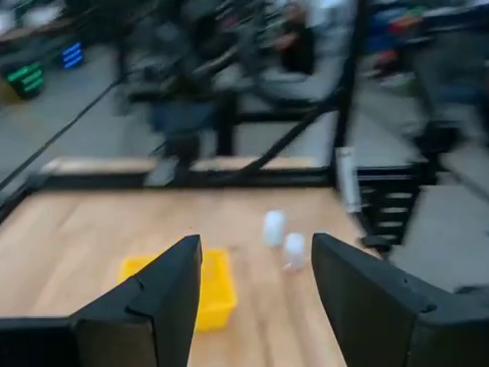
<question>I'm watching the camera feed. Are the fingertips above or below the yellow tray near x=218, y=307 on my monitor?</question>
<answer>Above</answer>
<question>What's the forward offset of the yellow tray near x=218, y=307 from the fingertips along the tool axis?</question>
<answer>About 25.0 centimeters</answer>
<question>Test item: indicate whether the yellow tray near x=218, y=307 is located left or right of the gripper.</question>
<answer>Left</answer>
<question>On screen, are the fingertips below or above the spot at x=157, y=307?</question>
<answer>Above</answer>
